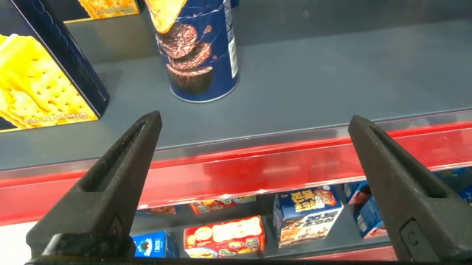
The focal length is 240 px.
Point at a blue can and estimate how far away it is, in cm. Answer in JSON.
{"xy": [192, 22], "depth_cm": 16.2}
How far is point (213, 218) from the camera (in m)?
0.552
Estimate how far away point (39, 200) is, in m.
0.191
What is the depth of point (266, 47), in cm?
26.2
